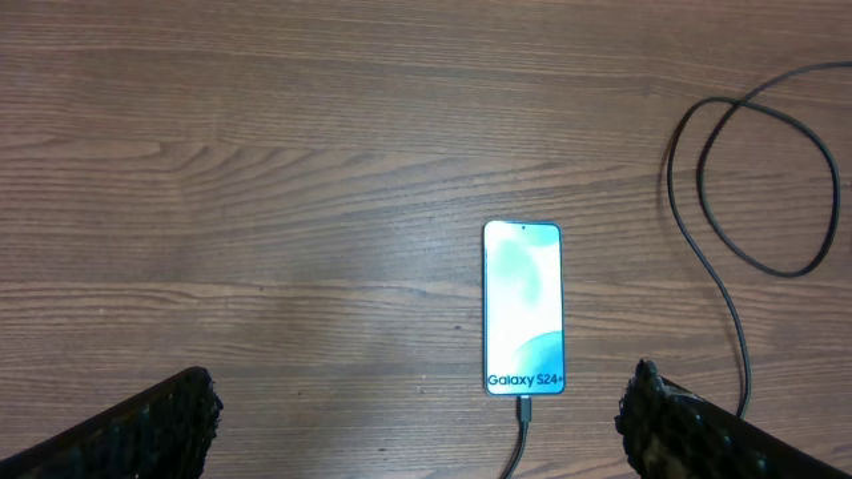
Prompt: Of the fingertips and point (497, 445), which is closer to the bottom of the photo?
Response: point (497, 445)

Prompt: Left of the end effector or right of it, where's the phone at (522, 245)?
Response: right

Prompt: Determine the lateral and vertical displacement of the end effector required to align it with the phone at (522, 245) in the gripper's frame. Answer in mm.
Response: right by 90, then down by 112

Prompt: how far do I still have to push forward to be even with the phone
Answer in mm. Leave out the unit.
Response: 295

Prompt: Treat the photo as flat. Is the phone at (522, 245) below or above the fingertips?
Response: above

